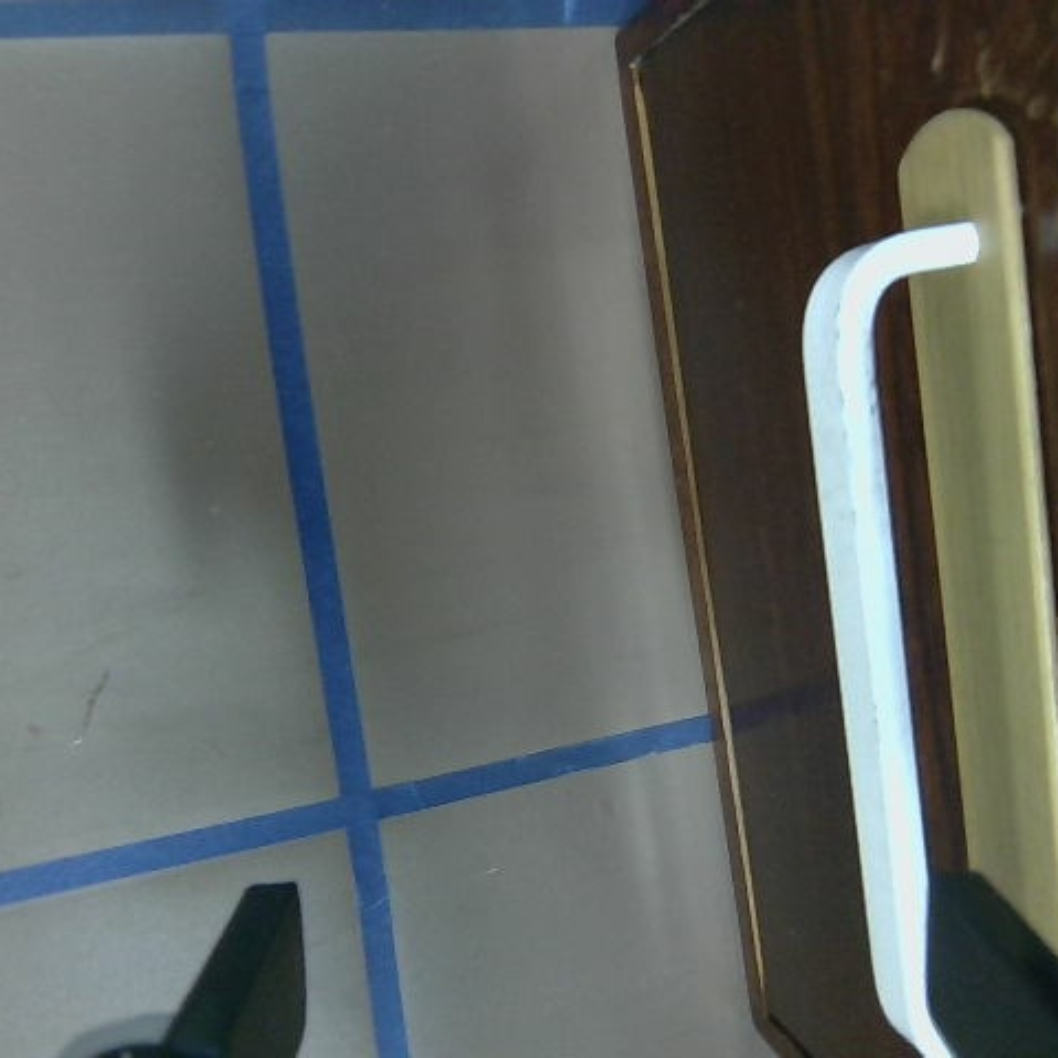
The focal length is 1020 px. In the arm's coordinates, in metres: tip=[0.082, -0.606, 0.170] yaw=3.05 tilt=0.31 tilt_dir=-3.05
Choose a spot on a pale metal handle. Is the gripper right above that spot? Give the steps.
Pale metal handle: pixel (838, 342)
Where the gripper would land: (411, 687)
Gap right in the picture ≈ 0.050 m
Gap up in the picture ≈ 0.089 m
Picture right, in the arm's axes = (cos(yaw), sin(yaw)) = (cos(3.05), sin(3.05)) = (-0.996, 0.091)
Picture up, in the arm's axes = (-sin(yaw), cos(yaw)) = (-0.091, -0.996)
Move = gap right × picture right + gap up × picture up = 0.050 × (-0.996, 0.091) + 0.089 × (-0.091, -0.996) = (-0.058, -0.084) m
Goal = tip + move = (0.082, -0.606) + (-0.058, -0.084) = (0.024, -0.690) m
Distance to move = √((-0.058)² + (-0.084)²) = 0.102 m
Lined up (within 0.02 m)? 0.102 ≥ 0.02, so no
